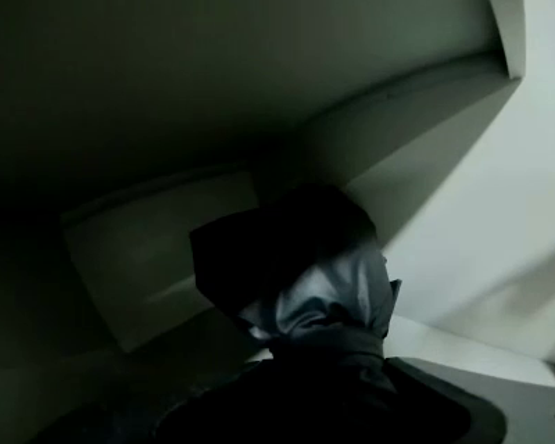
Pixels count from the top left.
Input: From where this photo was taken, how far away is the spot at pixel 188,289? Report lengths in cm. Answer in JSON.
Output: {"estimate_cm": 31.4}
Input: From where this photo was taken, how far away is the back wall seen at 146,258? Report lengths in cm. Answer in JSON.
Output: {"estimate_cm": 28.6}
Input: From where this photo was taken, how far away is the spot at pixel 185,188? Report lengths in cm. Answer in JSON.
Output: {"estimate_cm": 31.3}
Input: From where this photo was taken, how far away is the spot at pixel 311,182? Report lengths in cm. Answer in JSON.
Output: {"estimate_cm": 23.5}
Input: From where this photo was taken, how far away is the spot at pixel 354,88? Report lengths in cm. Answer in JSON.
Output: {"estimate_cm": 13.4}
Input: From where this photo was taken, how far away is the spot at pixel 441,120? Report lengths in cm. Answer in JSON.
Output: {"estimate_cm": 10.4}
